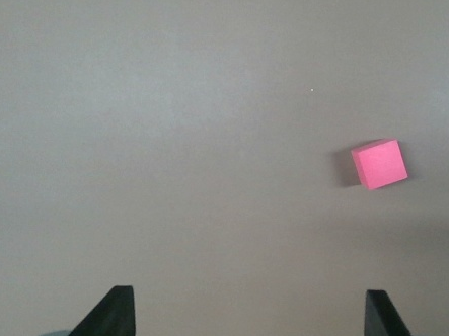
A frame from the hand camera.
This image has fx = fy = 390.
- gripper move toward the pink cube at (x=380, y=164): Right by 16 cm, up by 3 cm, forward by 41 cm.
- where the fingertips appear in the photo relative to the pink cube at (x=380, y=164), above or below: Below.
